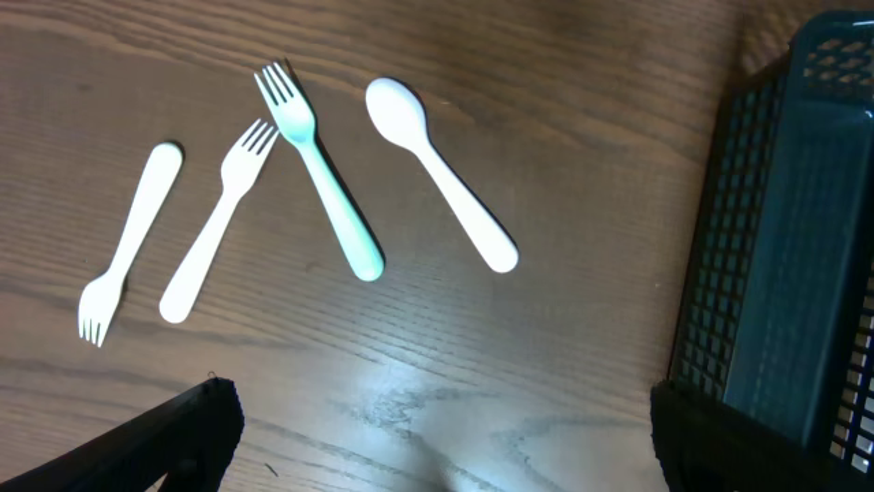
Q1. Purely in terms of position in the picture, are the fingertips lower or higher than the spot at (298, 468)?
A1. In the picture, the fingertips appear higher than the spot at (298, 468).

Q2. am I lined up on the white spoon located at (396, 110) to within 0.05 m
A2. Yep

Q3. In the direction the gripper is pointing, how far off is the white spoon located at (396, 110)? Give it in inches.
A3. 9.6 in ahead.

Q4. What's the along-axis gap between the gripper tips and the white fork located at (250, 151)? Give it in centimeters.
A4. About 23.7 cm, forward only.

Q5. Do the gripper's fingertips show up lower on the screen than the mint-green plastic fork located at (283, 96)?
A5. Yep.

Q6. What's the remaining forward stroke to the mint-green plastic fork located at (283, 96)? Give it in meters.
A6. About 0.250 m along the axis.

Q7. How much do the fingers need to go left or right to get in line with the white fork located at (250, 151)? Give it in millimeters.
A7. 133 mm left, roughly.

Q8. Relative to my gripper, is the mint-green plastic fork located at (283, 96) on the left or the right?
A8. For the mint-green plastic fork located at (283, 96), it's left.

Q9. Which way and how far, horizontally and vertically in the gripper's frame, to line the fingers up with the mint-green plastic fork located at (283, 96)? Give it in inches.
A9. In the gripper frame, pointing the fingers straight at the mint-green plastic fork located at (283, 96) calls for a shift of 4.3 in left and 1.2 in up.

